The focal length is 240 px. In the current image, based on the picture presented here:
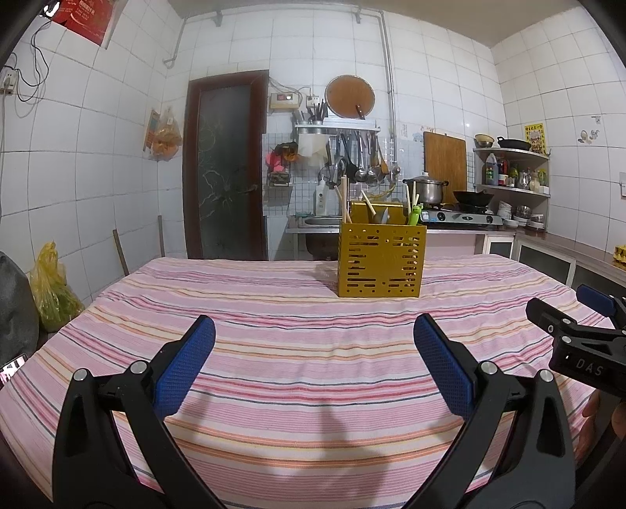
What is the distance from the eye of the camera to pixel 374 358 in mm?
249

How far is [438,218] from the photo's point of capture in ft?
4.047

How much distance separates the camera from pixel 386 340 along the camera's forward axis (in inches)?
11.11

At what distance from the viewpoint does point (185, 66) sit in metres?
1.346

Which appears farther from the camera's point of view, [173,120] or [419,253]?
[173,120]

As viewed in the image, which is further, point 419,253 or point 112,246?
point 112,246

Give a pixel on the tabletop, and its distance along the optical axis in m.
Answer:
(294, 352), 0.263 m

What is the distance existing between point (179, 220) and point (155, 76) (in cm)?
123.0

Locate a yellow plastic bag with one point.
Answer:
(53, 288)

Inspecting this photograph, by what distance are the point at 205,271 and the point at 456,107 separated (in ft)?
7.315

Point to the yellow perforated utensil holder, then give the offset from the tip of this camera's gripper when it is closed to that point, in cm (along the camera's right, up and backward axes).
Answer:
(382, 260), offset (11.8, 1.5, -27.0)

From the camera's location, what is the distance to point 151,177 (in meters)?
1.476

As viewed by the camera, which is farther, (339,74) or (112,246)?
(339,74)

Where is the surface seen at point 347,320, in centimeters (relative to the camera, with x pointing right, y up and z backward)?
(4.9, -10.1, -33.3)

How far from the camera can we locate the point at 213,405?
173mm

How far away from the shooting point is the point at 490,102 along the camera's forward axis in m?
1.539

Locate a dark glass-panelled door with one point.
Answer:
(225,166)

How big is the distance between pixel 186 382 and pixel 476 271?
2.003ft

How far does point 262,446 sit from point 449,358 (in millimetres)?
158

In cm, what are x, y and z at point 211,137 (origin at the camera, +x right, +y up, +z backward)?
(-75.4, 83.5, -154.9)

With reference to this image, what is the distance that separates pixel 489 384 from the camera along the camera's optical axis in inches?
1.92
